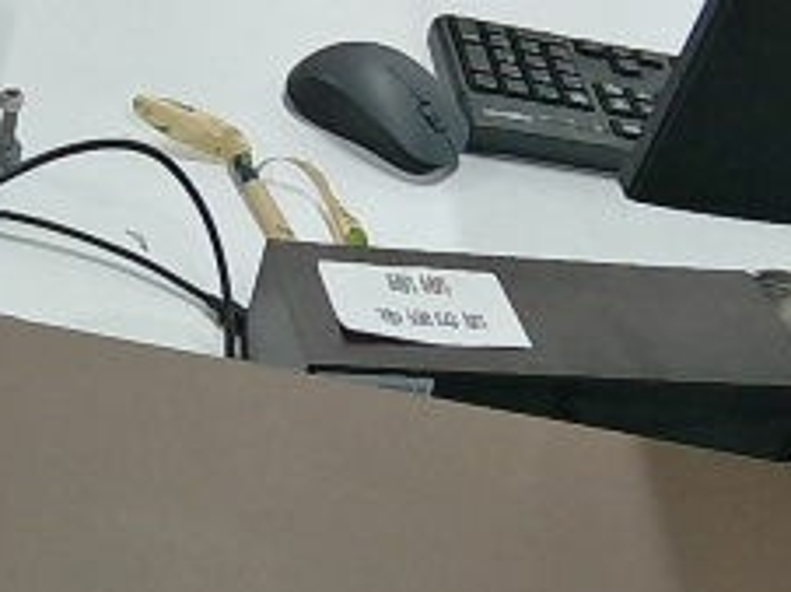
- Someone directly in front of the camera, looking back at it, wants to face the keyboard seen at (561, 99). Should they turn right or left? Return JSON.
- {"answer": "left"}
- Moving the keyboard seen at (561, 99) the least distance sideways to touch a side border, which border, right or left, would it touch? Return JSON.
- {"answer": "right"}
